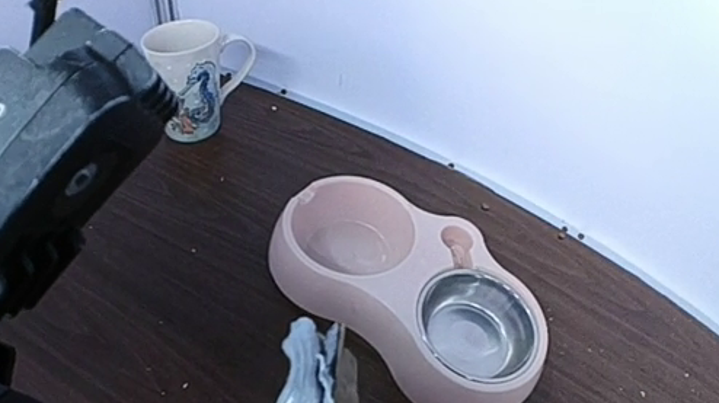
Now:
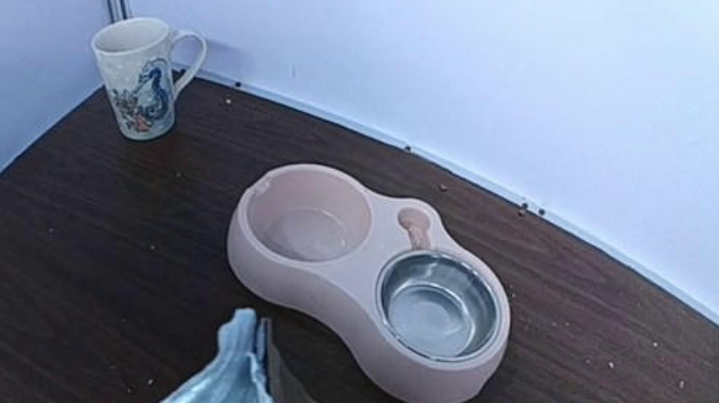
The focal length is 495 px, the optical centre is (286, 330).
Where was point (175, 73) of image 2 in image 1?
[222, 77]
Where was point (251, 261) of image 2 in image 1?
[292, 270]
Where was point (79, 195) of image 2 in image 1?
[121, 194]
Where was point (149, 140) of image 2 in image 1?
[193, 142]
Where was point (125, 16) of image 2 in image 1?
[173, 16]
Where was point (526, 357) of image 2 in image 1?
[560, 381]
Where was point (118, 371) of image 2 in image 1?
[153, 373]
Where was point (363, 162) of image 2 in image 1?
[406, 177]
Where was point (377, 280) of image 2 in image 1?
[419, 296]
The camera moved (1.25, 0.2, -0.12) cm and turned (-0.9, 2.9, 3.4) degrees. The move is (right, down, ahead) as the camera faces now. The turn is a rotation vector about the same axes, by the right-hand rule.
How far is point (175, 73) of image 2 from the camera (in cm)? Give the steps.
Match in image 1: (222, 77)
Lens distortion: too large to triangulate
Depth by eye ≈ 66.5 cm
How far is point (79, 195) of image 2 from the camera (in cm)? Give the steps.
Match in image 1: (121, 194)
Lens distortion: too large to triangulate
Depth by eye ≈ 54.1 cm
